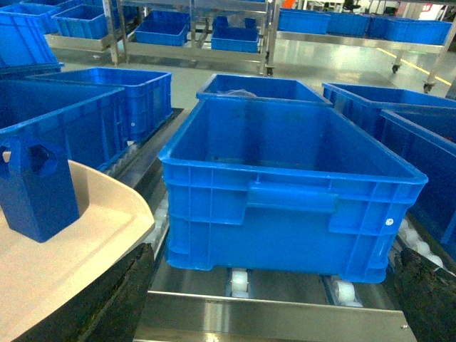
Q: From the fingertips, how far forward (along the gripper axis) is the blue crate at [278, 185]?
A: Something like 20.7cm.
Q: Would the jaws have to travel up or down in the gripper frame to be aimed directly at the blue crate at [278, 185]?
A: Move the gripper down.
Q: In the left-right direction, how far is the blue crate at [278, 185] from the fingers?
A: Maybe 3.9cm right.
